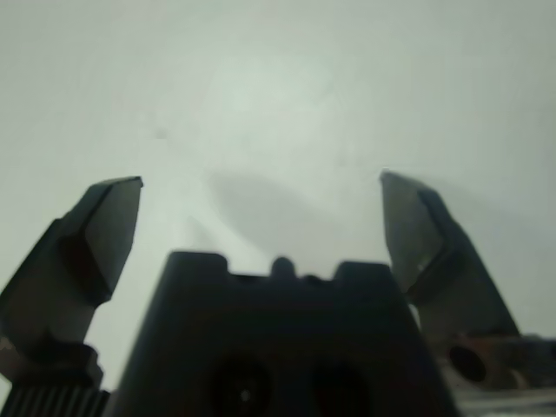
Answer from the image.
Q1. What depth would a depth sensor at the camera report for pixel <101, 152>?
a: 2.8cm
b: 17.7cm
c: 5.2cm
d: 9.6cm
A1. b: 17.7cm

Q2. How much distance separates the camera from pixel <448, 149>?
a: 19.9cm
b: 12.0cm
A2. b: 12.0cm

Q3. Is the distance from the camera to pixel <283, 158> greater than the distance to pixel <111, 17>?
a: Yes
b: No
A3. b: No

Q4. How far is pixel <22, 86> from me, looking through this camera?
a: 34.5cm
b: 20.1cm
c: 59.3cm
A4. b: 20.1cm

